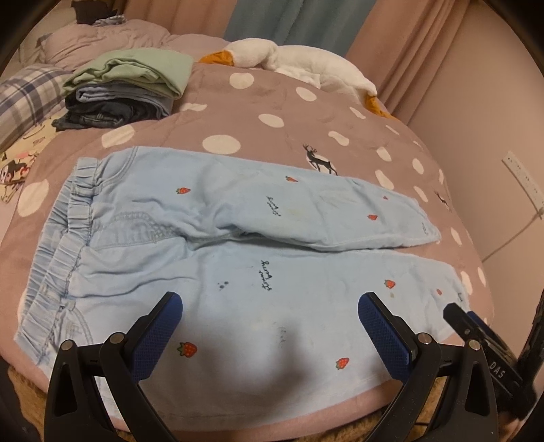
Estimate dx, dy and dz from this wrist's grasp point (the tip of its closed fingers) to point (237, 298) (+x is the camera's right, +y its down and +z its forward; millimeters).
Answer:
(-32, 26, 59)

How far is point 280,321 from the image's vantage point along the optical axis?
18.9 centimetres

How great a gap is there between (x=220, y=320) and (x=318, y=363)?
104 mm

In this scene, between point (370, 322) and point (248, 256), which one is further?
point (248, 256)

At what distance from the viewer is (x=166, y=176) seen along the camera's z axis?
0.783 ft

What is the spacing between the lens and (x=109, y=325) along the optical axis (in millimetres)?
124

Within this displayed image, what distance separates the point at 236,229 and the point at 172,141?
0.745 feet

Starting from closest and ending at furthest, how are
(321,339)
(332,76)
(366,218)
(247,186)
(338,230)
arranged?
(321,339) → (247,186) → (338,230) → (366,218) → (332,76)

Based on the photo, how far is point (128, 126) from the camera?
0.289 m

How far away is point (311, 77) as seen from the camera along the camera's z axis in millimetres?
628

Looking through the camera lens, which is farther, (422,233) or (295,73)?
(295,73)

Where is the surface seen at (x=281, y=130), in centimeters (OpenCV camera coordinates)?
(2.4, -24.3, 45.2)

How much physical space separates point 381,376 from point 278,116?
57.8 cm

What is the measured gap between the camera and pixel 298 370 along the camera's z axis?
16.3 centimetres

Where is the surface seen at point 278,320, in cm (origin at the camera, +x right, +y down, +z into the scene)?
(0.7, 8.3, 18.9)

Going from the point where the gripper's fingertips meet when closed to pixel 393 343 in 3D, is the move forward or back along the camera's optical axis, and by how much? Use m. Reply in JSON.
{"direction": "back", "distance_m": 0.064}

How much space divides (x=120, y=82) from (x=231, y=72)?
0.338 m

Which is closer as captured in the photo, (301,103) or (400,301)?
(400,301)

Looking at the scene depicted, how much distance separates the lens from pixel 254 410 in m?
0.129

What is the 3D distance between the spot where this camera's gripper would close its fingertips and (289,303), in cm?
8.4

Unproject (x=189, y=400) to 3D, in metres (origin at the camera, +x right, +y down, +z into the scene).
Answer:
(-0.064, 0.131, 0.116)

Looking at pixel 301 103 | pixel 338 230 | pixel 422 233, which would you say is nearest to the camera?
pixel 338 230

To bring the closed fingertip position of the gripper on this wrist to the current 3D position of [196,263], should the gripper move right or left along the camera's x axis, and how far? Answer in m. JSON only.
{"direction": "left", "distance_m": 0.069}

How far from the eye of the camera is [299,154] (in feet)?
1.320

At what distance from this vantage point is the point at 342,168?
431mm

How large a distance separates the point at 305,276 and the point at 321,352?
0.282 feet

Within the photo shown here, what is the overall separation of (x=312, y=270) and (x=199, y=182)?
17.6 centimetres
